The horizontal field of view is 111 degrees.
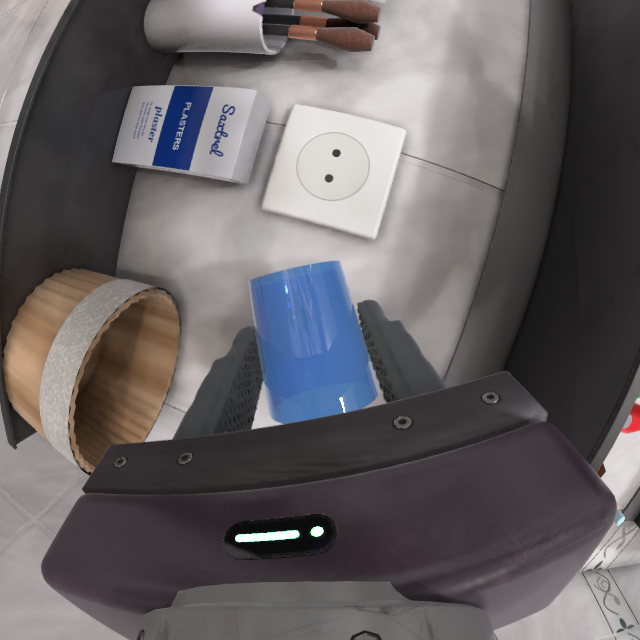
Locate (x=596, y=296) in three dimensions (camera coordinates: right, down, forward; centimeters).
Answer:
(15.0, -1.3, 13.6)

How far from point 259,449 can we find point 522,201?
23.7cm

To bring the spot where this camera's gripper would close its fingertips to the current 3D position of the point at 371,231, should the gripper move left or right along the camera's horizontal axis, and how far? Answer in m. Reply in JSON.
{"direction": "right", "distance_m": 0.040}

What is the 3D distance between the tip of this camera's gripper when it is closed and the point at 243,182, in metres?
0.118

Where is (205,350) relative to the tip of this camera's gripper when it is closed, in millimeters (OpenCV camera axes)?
(-88, 17, 72)

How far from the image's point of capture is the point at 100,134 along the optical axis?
0.579 feet

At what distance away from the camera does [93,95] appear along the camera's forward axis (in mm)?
152

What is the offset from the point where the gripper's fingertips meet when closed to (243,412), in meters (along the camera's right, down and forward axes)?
(-0.025, 0.029, -0.060)

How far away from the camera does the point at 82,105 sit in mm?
147

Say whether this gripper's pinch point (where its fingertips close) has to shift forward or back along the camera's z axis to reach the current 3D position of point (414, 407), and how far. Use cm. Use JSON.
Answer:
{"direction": "back", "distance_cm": 11.6}

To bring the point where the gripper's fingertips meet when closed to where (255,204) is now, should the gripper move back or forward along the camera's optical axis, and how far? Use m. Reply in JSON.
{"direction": "forward", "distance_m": 0.044}

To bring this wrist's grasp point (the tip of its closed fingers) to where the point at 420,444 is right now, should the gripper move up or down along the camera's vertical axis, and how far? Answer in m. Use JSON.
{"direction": "down", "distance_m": 0.017}

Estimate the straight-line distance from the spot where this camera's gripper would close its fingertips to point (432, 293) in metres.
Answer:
0.098

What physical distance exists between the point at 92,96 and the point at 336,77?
17.8 cm

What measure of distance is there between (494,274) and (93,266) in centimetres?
31.0

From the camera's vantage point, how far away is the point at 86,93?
145 millimetres

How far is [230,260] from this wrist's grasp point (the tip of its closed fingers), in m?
0.098

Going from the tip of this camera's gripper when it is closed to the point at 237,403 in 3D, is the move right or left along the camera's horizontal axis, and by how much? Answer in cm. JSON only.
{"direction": "left", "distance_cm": 2.7}

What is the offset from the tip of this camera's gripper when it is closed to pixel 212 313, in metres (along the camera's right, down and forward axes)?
(-0.079, -0.013, 0.065)

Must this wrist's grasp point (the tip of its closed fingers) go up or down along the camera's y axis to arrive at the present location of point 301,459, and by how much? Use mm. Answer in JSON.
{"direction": "down", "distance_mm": 21}
